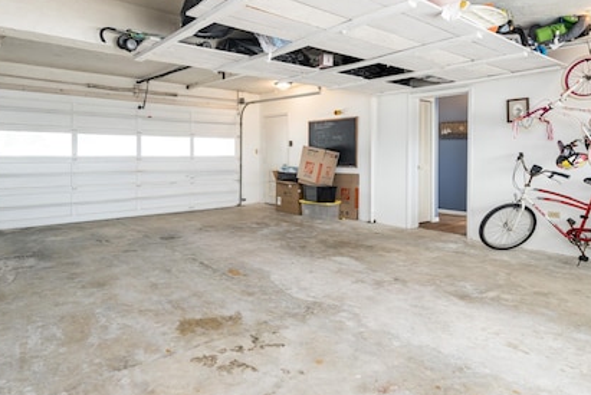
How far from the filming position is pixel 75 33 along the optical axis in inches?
123

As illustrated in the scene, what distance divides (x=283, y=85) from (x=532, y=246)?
4.14 meters

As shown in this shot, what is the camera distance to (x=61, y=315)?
257cm

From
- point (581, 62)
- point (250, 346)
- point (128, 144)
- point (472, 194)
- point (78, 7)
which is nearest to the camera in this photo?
point (250, 346)

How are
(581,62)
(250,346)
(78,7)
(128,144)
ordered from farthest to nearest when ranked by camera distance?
(128,144), (581,62), (78,7), (250,346)

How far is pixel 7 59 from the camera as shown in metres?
5.03

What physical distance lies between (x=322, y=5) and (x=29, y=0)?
2567mm

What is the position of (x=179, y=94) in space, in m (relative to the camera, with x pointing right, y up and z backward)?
(-2.40, 2.13, -7.09)

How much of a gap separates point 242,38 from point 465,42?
2.14 meters

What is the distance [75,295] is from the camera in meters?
2.94

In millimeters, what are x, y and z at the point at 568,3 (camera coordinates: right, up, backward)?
(2538, 1843, -3593)

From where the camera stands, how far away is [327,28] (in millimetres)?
2954

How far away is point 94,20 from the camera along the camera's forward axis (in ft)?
10.5

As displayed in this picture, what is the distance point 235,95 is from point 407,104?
3862mm

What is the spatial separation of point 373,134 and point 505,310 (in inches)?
157

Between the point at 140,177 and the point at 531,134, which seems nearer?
the point at 531,134

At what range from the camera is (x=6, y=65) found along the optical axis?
519 cm

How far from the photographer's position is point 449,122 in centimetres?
796

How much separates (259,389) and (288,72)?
381cm

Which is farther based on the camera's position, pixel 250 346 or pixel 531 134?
pixel 531 134

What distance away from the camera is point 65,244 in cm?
452

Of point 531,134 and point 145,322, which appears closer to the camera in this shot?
point 145,322

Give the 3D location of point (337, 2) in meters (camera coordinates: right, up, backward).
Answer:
(0.28, 1.36, -2.46)
